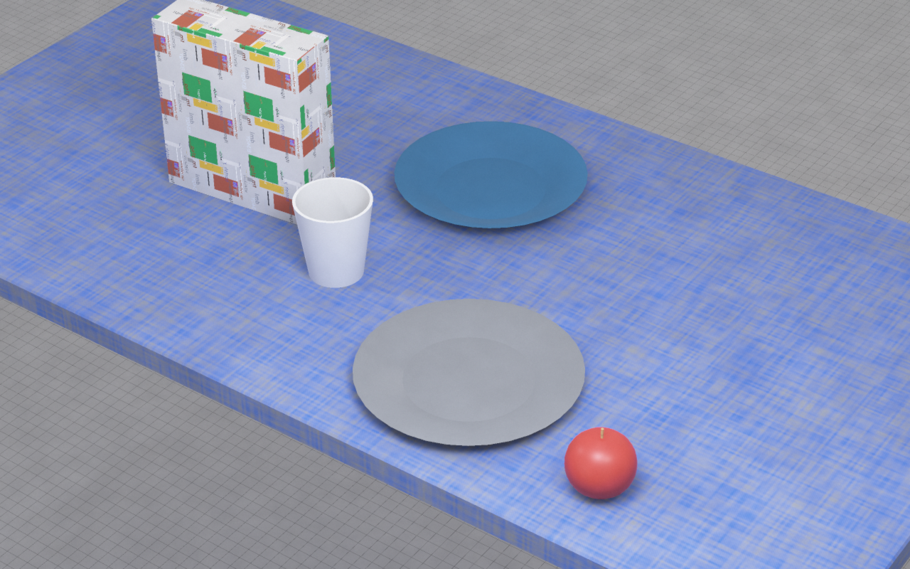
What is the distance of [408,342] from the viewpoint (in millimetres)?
1927

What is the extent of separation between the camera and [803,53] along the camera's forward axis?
13.205ft

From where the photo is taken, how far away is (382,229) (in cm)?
209.5

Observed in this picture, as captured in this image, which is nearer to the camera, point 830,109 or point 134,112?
point 134,112

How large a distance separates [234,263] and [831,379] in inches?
24.11

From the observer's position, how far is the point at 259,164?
208.1cm

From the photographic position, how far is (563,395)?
6.087 ft

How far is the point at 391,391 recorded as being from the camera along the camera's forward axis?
1867mm

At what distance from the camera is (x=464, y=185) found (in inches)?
84.71

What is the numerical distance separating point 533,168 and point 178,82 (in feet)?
1.294

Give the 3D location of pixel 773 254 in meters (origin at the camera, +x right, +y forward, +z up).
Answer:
(0.326, 2.053, 0.030)

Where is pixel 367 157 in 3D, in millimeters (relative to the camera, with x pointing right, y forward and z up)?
(-96, 2205, 140)

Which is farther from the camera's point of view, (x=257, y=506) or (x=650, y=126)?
(x=650, y=126)

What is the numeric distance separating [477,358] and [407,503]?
1.093 m

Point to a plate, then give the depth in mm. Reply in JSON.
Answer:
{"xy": [468, 372], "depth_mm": 1897}

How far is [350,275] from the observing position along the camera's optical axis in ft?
6.585

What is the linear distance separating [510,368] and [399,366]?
0.348ft

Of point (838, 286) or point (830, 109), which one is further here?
point (830, 109)
